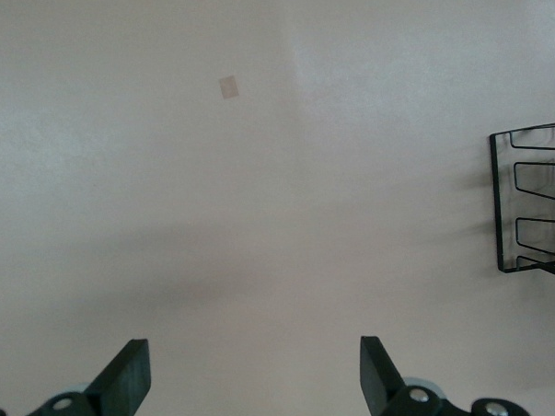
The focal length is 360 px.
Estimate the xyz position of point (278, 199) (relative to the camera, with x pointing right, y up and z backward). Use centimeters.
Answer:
(0.1, 1.3, -55.3)

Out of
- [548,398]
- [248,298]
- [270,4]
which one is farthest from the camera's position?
[548,398]

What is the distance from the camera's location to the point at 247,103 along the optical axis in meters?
0.530

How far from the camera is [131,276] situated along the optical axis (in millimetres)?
566

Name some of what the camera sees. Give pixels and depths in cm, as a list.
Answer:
- rack [531,200]: 56.2 cm

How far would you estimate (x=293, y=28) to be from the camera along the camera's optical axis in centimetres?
51.5

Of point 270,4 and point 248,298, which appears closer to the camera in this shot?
point 270,4

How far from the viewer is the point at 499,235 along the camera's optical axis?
568 millimetres

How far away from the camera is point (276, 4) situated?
50.9cm

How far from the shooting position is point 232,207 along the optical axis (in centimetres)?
55.3

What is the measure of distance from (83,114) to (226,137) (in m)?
0.215

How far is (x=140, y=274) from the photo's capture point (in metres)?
0.566

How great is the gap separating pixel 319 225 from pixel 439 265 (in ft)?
0.682

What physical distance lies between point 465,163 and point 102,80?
56.1cm

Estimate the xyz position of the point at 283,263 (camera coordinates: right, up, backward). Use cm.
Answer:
(1.0, -8.9, -56.9)

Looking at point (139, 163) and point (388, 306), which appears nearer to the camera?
point (139, 163)

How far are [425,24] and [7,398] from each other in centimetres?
89.1

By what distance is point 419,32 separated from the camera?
520 mm
